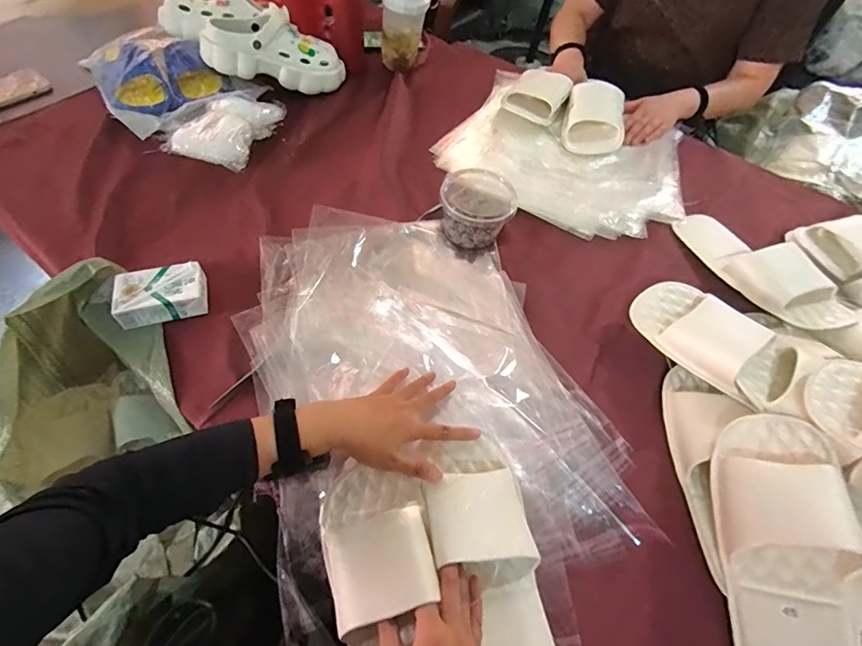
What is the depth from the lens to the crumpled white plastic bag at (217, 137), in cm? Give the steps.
Opposite edges: (162, 148), (285, 108)
Physical size across the view: about 23.7 cm
Size in the image = sqrt((285 - 162)^2 + (148 - 108)^2) = 129 px
Focal length: about 450 px
Distance from the camera = focal length * physical size / size in the image = 450 * 23.7 / 129 = 82.7 cm
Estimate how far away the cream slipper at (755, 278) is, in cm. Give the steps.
Opposite edges: (690, 215), (843, 327)
Physical size across the view: about 28.4 cm
Size in the image = sqrt((843 - 690)^2 + (327 - 215)^2) = 190 px
Distance from the camera = focal length * physical size / size in the image = 450 * 28.4 / 190 = 67.3 cm
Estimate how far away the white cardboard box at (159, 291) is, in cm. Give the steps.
Opposite edges: (110, 304), (207, 287)
Physical size across the view: about 13.5 cm
Size in the image = sqrt((207 - 110)^2 + (304 - 287)^2) = 98 px
Distance from the camera = focal length * physical size / size in the image = 450 * 13.5 / 98 = 62.0 cm
